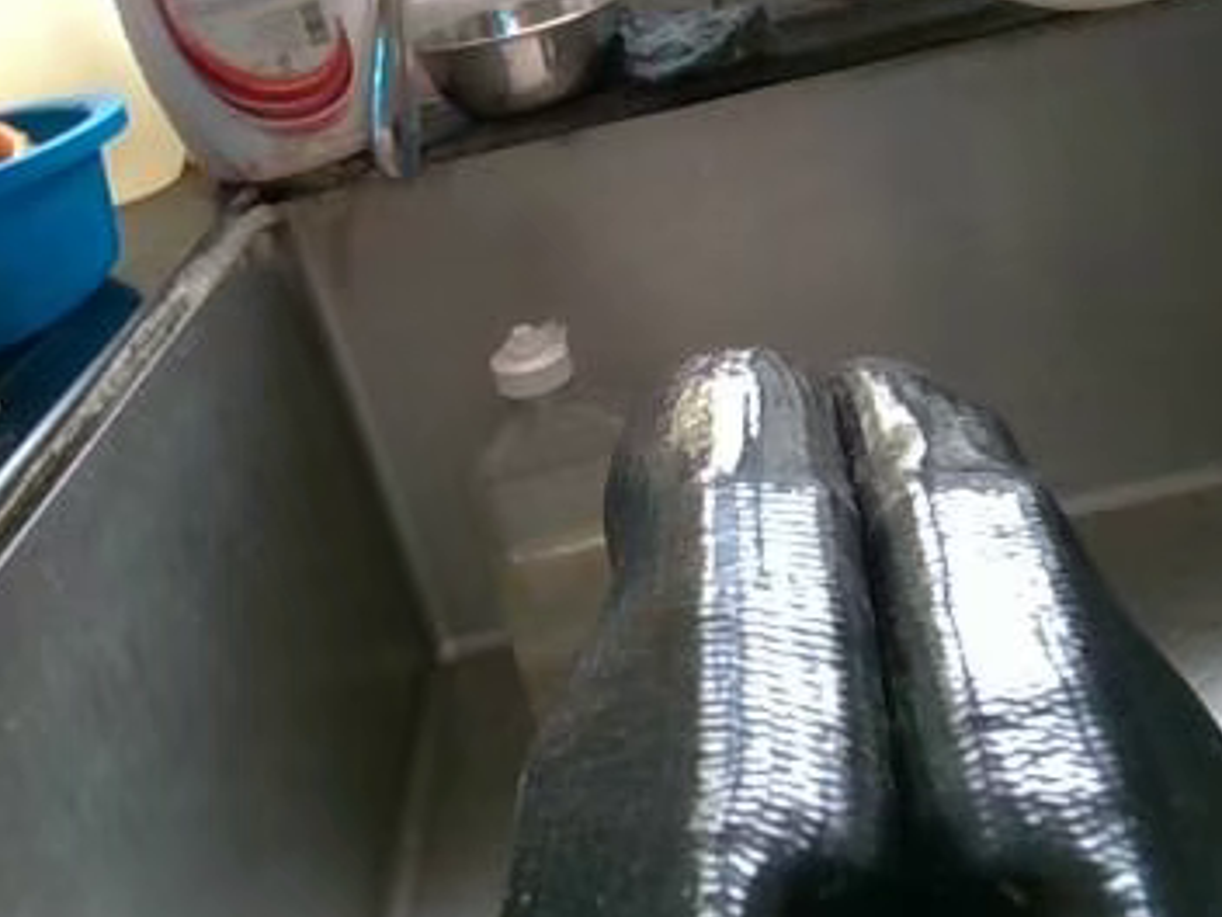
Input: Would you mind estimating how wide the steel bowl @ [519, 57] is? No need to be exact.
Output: 8 cm
